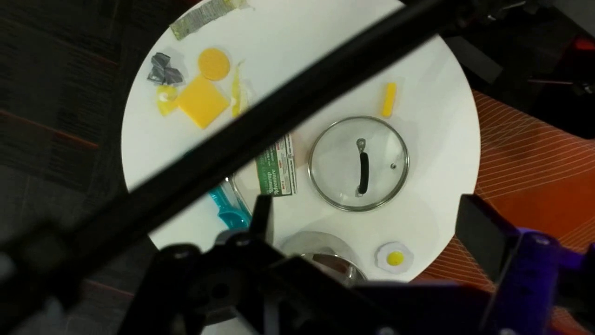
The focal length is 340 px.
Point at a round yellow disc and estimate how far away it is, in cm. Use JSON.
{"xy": [214, 62], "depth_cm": 52.7}
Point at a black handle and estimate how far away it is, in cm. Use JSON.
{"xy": [364, 163], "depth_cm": 51.5}
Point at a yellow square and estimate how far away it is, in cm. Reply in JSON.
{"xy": [203, 103], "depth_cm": 54.5}
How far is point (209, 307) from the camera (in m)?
0.108
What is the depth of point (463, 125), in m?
0.563
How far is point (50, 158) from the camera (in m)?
1.324
